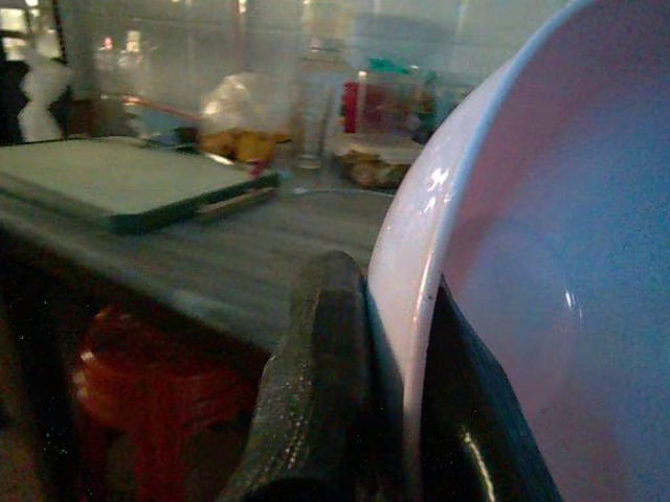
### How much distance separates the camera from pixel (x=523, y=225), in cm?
Approximately 12.8 centimeters.

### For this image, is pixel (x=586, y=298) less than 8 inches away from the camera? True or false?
true

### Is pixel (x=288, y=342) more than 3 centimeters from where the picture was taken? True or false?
true

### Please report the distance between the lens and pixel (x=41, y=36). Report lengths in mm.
That's 928 millimeters.

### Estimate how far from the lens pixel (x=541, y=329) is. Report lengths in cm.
13.5 centimeters from the camera.

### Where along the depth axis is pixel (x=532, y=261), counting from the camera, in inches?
That's 5.2 inches.

